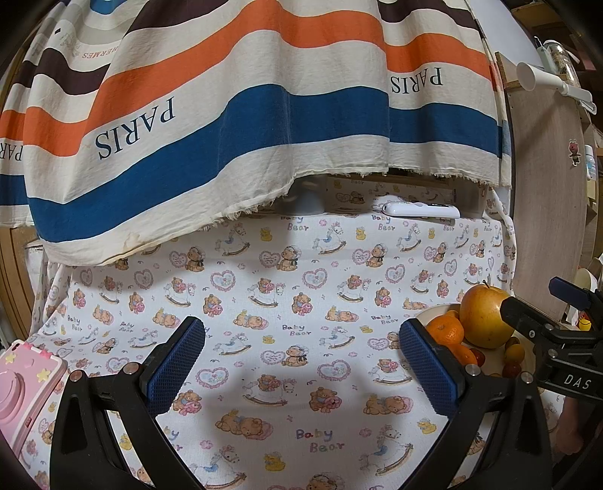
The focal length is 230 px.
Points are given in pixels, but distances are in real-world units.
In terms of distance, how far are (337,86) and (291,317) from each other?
0.317 metres

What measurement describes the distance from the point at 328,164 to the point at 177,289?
27.5cm

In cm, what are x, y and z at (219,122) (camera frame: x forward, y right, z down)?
(20.2, -8.4, -13.4)

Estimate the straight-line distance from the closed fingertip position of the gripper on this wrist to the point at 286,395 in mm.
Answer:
121

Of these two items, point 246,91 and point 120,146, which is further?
point 120,146

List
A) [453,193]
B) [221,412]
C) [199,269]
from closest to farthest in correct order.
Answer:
[221,412], [199,269], [453,193]

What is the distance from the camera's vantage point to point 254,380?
0.210 metres

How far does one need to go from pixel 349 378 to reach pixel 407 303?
199 millimetres

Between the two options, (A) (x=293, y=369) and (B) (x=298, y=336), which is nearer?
(A) (x=293, y=369)

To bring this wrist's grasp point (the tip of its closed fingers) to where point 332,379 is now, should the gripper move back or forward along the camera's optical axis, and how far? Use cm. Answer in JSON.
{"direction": "forward", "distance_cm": 8.2}

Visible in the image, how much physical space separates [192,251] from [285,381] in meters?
0.207

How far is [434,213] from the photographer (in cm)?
32.3

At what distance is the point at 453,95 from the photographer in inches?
9.10

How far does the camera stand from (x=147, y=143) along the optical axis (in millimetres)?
212

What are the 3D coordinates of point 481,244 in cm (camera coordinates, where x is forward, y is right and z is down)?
(37.2, 37.5, -1.6)

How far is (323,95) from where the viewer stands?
238mm

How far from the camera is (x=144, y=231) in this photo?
0.737 feet

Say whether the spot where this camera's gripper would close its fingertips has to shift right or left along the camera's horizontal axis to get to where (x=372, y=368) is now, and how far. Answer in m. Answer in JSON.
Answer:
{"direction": "right", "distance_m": 0.079}

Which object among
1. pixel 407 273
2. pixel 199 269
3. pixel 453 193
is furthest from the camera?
pixel 453 193

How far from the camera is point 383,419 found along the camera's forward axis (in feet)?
0.508

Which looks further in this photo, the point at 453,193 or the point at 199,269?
the point at 453,193

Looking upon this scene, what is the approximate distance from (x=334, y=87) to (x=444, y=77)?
0.190m

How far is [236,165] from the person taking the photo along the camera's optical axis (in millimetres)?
189

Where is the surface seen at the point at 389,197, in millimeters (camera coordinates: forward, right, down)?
(431, 178, -108)

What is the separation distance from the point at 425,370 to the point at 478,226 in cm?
42.2

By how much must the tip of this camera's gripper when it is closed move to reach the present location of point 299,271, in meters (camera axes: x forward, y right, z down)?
(0.197, -0.002, -0.007)

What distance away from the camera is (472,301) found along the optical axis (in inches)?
8.69
